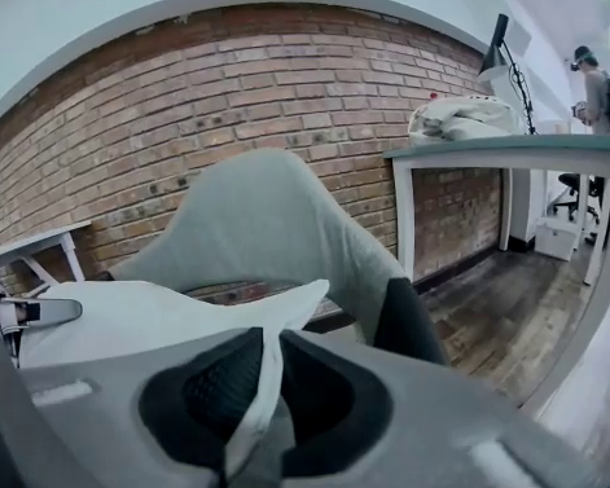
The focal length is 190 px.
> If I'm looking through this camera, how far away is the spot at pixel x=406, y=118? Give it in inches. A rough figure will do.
30 in
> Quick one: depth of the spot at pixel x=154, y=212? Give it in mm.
557 mm
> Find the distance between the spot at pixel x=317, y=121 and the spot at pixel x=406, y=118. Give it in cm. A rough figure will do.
44 cm
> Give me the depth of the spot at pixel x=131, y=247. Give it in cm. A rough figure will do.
56 cm
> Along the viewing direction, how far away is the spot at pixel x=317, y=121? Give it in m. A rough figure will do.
0.65 m
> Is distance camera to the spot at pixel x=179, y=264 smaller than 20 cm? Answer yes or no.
no
